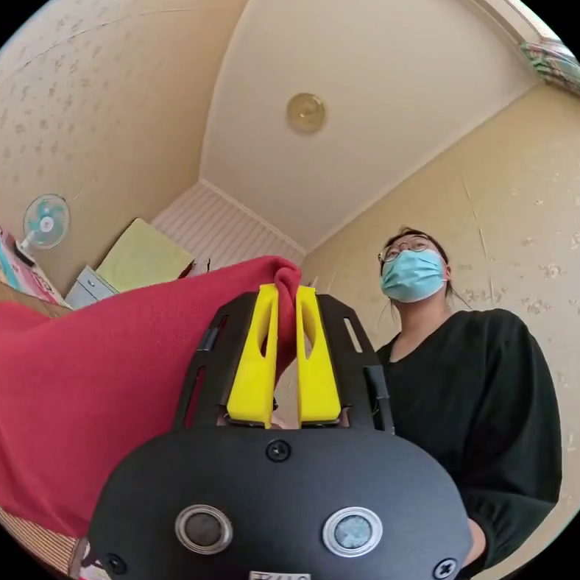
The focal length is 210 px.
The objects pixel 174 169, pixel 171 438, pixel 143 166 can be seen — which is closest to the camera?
pixel 171 438

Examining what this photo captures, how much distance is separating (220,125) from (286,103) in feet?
3.220

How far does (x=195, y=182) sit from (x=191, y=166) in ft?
1.436

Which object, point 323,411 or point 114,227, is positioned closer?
point 323,411

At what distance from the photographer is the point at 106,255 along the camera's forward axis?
76.13 inches

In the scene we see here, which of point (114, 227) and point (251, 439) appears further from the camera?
point (114, 227)

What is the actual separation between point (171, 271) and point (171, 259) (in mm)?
171

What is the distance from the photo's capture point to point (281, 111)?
69.36 inches

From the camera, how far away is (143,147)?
1.490 m

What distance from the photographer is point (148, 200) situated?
219.2cm

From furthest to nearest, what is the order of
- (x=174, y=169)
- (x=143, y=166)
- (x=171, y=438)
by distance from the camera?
(x=174, y=169)
(x=143, y=166)
(x=171, y=438)

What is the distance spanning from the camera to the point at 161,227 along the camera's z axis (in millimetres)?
2666

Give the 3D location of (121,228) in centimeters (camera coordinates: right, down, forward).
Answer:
(-207.6, -75.3, 199.6)

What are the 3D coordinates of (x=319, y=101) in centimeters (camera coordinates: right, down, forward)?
(30.6, -188.4, 155.1)

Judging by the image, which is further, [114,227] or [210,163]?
[210,163]

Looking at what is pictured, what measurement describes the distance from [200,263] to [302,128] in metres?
2.206

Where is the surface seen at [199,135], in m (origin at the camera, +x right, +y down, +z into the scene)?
(-1.211, -2.084, 2.178)

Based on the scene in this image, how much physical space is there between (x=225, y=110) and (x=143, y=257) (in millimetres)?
2066

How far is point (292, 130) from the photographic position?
1932mm

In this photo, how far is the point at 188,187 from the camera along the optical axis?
9.622 ft

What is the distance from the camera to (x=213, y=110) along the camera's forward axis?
75.29 inches

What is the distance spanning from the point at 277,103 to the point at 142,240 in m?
2.255

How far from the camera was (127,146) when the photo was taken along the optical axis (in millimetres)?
1286
